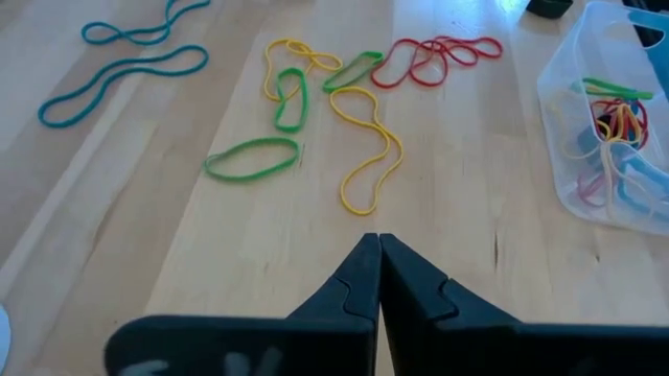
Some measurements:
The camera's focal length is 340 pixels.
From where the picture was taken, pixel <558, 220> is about 11 in away.
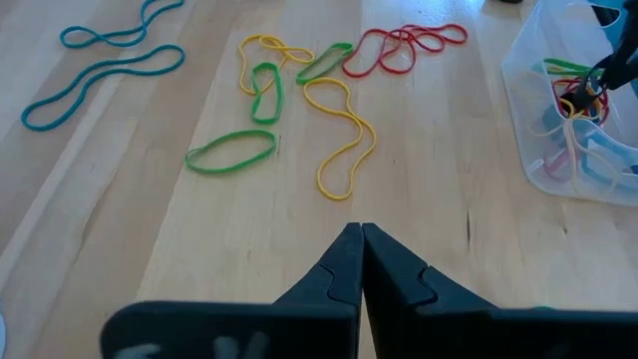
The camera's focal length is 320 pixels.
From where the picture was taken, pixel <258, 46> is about 13 in away.
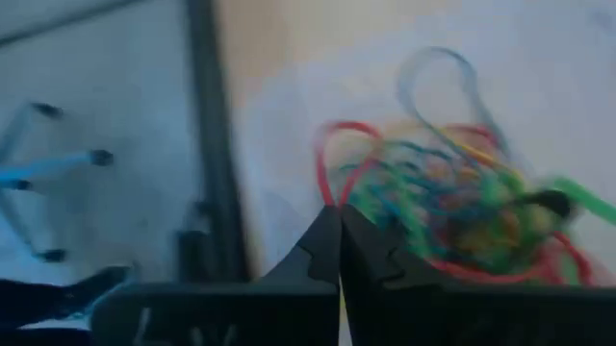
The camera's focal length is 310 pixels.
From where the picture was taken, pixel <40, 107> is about 10 in away.
